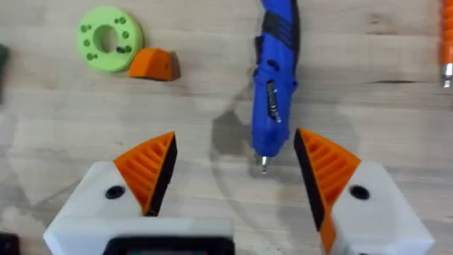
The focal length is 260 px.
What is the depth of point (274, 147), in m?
0.321
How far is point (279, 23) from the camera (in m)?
0.307
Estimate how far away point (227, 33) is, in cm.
35.2
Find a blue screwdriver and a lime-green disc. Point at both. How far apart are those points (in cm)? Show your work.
Blue screwdriver: at (277, 42), depth ≈ 30.9 cm
Lime-green disc: at (106, 18), depth ≈ 34.9 cm
Offset across the image ≈ 22.8 cm
Depth offset = 34.9 - 30.9 = 4.0 cm
Distance = √(offset across the image² + depth offset²) = √(22.8² + 4.0²) = 23.1 cm
